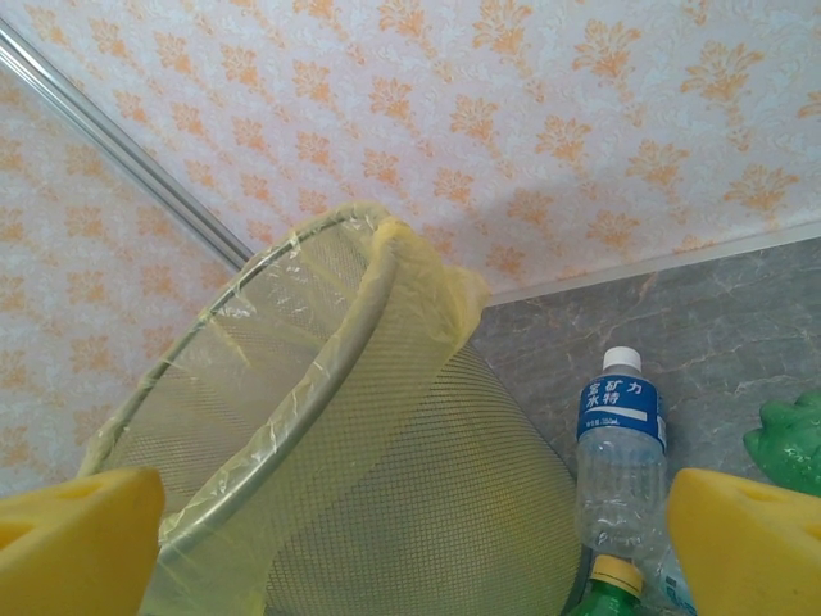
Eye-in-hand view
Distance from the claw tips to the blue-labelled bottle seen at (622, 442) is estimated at 32 centimeters.
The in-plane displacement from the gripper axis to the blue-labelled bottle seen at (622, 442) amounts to 15 centimeters to the right and 18 centimeters down.
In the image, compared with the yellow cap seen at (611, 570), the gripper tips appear higher.
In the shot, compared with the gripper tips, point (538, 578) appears lower.
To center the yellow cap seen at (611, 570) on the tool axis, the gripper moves 13 centimeters to the right and 22 centimeters down.
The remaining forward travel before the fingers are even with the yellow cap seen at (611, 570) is 14 centimeters.
